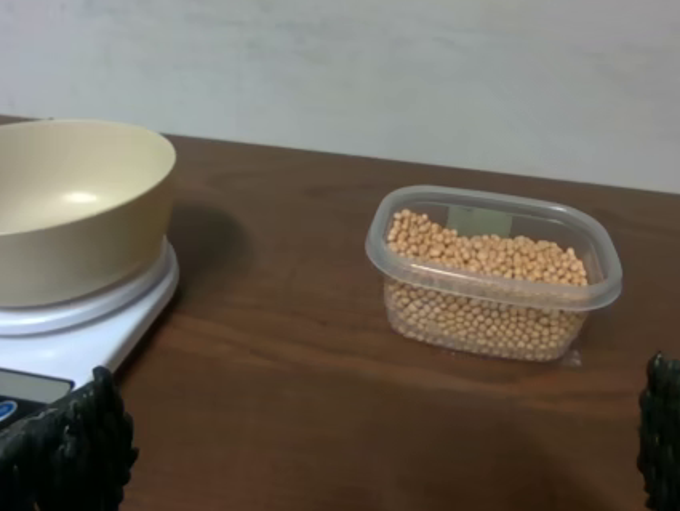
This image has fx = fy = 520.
[request] Is the bowl at 20,209 left or right of the gripper, and by how much, in inches? Round it. Tell me briefly.
[reply] Roughly 10 inches left for the bowl at 20,209.
